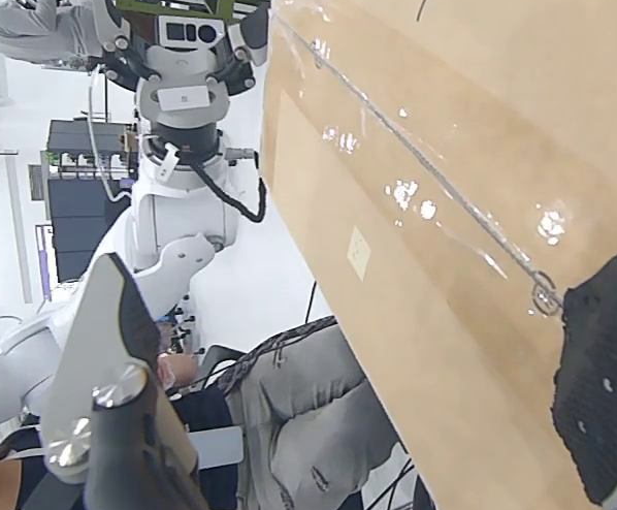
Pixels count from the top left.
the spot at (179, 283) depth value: 51.8 cm
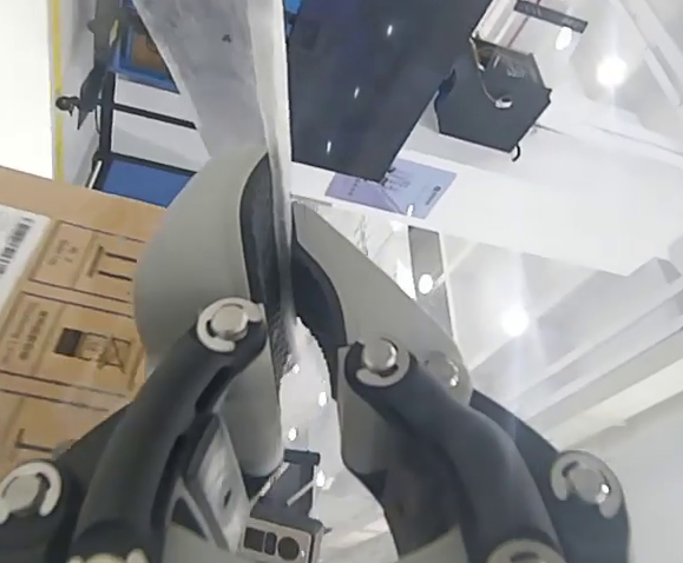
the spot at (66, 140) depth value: 298.9 cm
